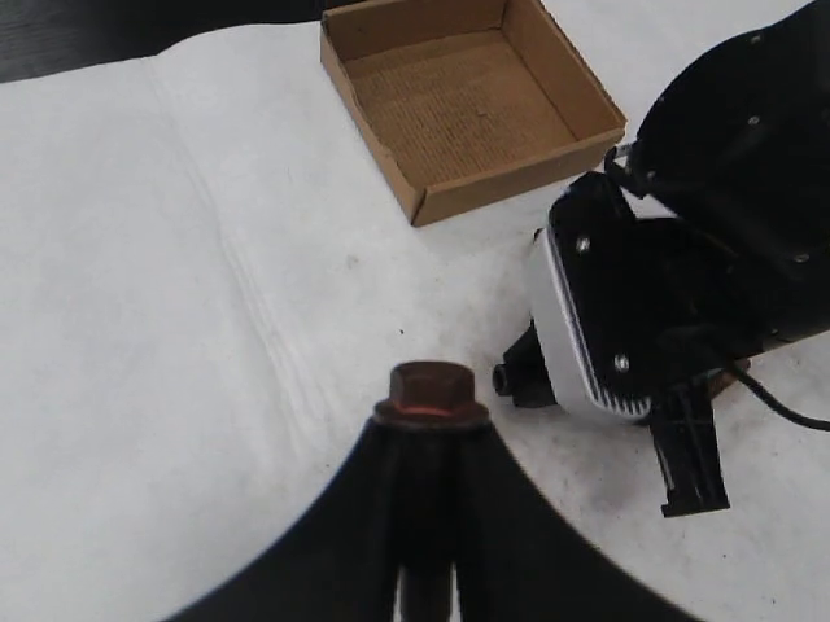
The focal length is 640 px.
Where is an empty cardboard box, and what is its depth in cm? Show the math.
Location: (467, 97)
Edge pixels: (356, 125), (576, 50)
Size in pixels = sqrt((576 - 356)**2 + (125 - 50)**2) = 232 px
Actual size ~ 16.6 cm
Distance from the camera = focal length * actual size / size in pixels = 640 * 16.6 / 232 = 45.8 cm
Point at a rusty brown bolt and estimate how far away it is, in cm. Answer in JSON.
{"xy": [422, 393], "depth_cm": 10.8}
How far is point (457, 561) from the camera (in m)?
0.106
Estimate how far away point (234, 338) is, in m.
0.349
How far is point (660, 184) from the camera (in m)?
0.199
